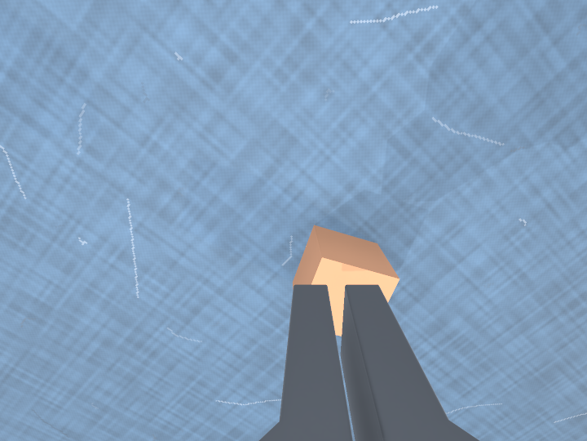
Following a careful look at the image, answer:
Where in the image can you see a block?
(343, 267)

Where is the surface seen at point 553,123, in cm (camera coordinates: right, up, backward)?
(9.0, 3.4, -11.7)

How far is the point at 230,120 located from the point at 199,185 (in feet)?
0.084

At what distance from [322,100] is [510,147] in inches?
2.74

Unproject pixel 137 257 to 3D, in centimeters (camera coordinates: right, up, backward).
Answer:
(-6.0, -1.4, -13.0)

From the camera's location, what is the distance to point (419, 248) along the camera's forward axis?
13.3 cm

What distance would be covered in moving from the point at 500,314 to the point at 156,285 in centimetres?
14.6

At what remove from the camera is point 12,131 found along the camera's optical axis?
11.1 centimetres

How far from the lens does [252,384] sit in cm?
15.5

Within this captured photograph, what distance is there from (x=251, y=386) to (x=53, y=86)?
0.141 m

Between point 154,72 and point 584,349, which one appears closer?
point 154,72

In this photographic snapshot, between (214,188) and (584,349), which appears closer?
(214,188)

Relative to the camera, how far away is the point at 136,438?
0.165m

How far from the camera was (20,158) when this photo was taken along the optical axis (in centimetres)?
11.4

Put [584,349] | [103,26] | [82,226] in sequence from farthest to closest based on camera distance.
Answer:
1. [584,349]
2. [82,226]
3. [103,26]

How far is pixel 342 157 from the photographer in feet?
0.388

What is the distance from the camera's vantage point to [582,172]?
12.4 cm

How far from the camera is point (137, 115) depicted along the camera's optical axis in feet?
0.364
